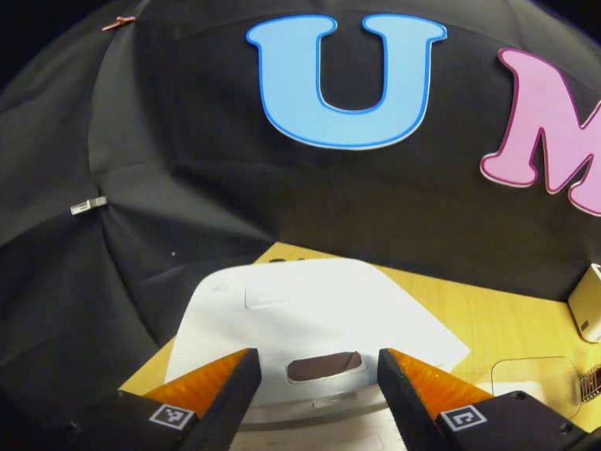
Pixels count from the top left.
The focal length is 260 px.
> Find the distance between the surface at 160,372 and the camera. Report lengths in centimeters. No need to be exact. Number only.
32
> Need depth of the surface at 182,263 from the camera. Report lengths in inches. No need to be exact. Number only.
27
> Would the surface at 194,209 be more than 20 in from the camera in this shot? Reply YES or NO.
YES
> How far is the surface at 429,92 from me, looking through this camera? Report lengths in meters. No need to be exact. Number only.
0.30
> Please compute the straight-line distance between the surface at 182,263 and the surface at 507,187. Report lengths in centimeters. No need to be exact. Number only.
84
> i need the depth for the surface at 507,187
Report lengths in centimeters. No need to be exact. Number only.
33
